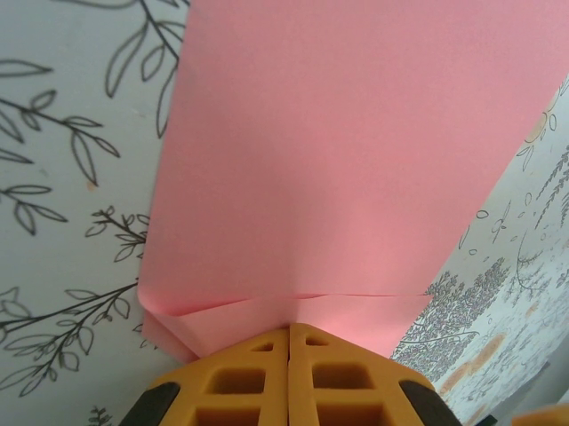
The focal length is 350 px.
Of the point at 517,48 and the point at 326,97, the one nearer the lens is the point at 326,97.
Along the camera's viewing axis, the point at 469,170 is eleven centimetres out.
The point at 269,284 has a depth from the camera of eight centimetres.
